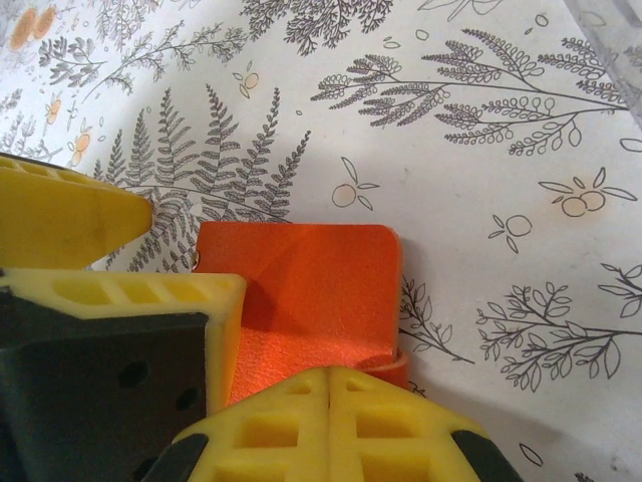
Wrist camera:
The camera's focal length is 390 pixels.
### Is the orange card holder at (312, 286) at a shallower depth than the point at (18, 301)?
Nope.

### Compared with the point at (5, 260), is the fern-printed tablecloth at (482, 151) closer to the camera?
Yep.

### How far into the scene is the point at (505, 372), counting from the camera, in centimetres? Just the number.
9.2

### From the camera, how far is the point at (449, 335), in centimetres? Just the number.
10.0

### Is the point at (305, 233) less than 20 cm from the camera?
Yep.

